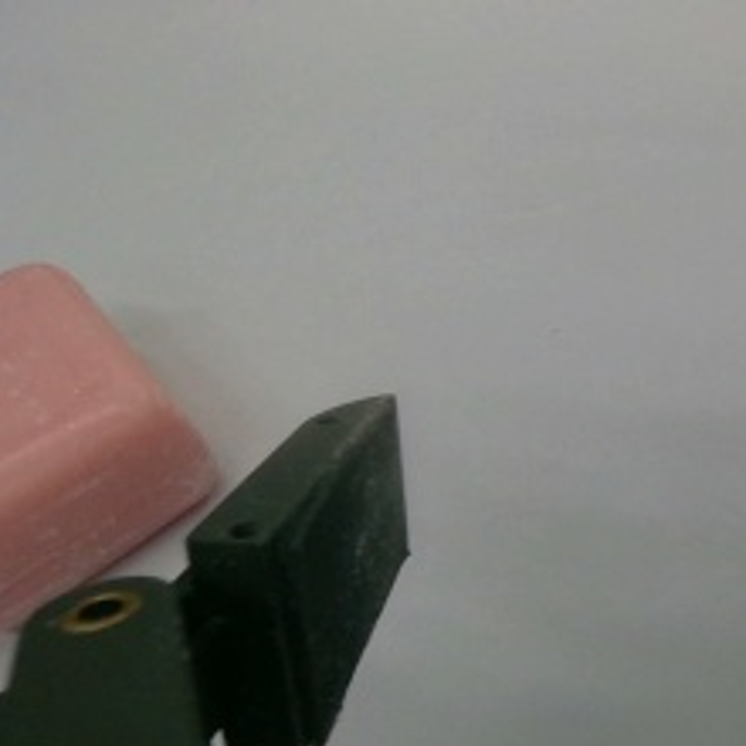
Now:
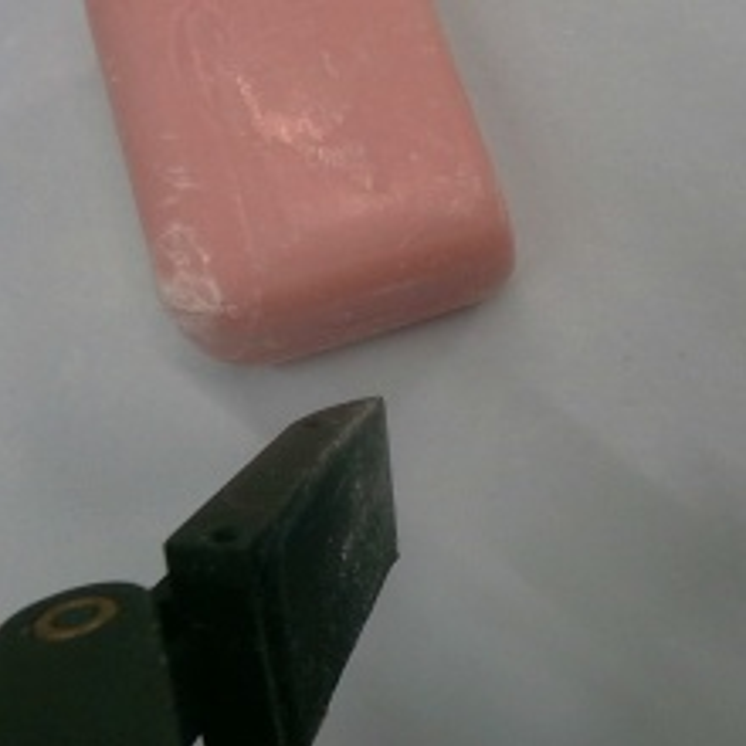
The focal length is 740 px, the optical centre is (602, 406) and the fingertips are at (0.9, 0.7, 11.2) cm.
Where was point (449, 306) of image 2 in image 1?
[160, 504]
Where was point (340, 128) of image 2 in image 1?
[15, 398]
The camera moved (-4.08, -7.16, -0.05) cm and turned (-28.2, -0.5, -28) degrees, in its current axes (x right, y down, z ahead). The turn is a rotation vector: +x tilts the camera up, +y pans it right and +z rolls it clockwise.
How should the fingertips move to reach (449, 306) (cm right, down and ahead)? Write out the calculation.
Match in image 1: (160, 504)
Lens distortion: small
With the camera's turn undone = (160, 504) rotated by (28.2, 0.5, 28) degrees = (211, -116)
Shift in y = -116 - 306 = -422 px
Pixels from centre = -116 - 406 = -522 px
Depth = (focal length * move down - pixels from centre * move ahead) / shift = (740 * (-7.16) - (-522) * (-0.05)) / (-422) = (-5298.4 - 26.1) / (-422) = -5324.5 / (-422) = 12.6 cm
Right of the camera = (x - centre x) * depth / focal length = (449 - 602) * 12.6 / 740 = -2.6 cm
Down from the camera = (y - centre y) * depth / focal length = (306 - 406) * 12.6 / 740 = -1.7 cm
Offset = (right, down, depth) - fingertips = (-2.6, -1.7, 12.6) - (0.9, 0.7, 11.2) = (-3.5, -2.4, 1.4) cm
Between the fingers? no
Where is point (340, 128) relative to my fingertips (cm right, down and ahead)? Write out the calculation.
Match in image 1: (15, 398)
Lens distortion: small
With the camera's turn undone = (15, 398) rotated by (28.2, 0.5, 28) degrees = (67, -358)
Shift in y = -358 - 128 = -486 px
Pixels from centre = -358 - 406 = -764 px
Depth = (focal length * move down - pixels from centre * move ahead) / shift = (740 * (-7.16) - (-764) * (-0.05)) / (-486) = (-5298.4 - 38.2) / (-486) = -5336.6 / (-486) = 11.0 cm
Right of the camera = (x - centre x) * depth / focal length = (340 - 602) * 11.0 / 740 = -3.9 cm
Down from the camera = (y - centre y) * depth / focal length = (128 - 406) * 11.0 / 740 = -4.1 cm
Offset = (right, down, depth) - fingertips = (-3.9, -4.1, 11.0) - (0.9, 0.7, 11.2) = (-4.8, -4.8, -0.2) cm
Between the fingers? no
